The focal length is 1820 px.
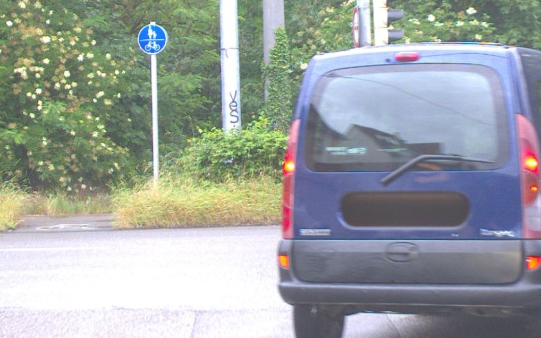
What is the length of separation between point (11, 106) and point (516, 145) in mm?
21589

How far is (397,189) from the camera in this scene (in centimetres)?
976

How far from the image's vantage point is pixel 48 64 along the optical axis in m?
30.3

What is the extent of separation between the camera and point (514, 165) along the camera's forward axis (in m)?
9.69

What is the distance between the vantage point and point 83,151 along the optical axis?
30252mm

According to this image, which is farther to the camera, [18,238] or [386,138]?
[18,238]

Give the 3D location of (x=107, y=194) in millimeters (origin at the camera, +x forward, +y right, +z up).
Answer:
(30092, -2698, -425)

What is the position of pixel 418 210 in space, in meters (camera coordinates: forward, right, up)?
(9.74, 0.79, -0.22)

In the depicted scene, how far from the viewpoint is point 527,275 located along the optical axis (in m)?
9.61

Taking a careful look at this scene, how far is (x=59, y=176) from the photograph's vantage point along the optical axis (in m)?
31.2

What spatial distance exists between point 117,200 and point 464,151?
807 inches

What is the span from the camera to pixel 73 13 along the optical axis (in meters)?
31.5

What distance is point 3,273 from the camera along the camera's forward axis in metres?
16.3

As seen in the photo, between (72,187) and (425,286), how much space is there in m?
21.3

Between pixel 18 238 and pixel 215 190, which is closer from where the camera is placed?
pixel 18 238

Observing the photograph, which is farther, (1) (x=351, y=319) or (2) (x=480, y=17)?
(2) (x=480, y=17)

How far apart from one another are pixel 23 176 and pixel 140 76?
118 inches

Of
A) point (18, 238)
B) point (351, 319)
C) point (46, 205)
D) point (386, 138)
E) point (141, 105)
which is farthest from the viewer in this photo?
point (141, 105)

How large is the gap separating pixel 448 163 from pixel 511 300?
787mm

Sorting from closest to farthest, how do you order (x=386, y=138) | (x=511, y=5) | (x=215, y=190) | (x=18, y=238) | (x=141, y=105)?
(x=386, y=138)
(x=18, y=238)
(x=215, y=190)
(x=141, y=105)
(x=511, y=5)

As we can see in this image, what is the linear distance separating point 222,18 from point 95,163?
6.03 metres

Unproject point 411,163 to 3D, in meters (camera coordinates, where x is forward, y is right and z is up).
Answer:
(9.82, 0.76, 0.03)

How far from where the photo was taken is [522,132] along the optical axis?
9540 mm
